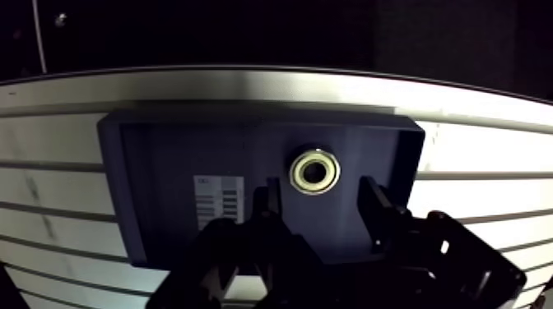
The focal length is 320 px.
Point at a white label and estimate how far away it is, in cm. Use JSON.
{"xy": [217, 189], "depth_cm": 22.7}
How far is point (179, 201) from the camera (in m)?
0.232
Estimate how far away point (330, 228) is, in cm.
24.6
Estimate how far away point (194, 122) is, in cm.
18.6
